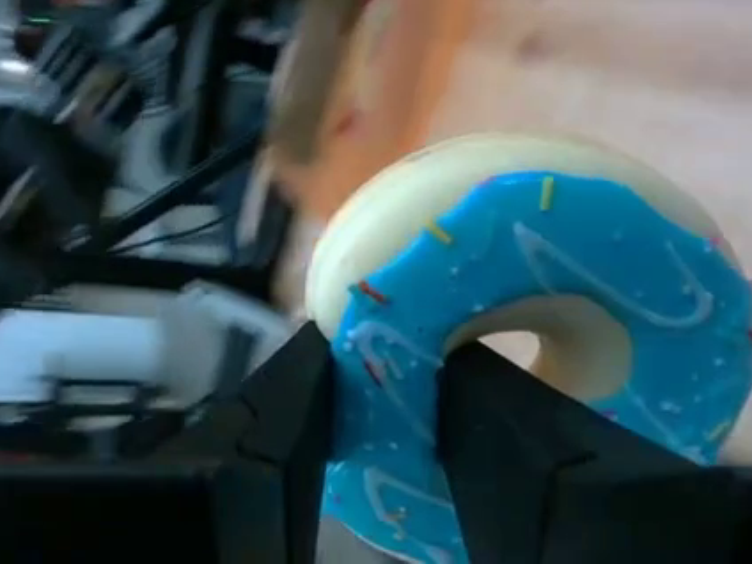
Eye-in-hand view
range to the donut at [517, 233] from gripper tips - 3.7 centimeters
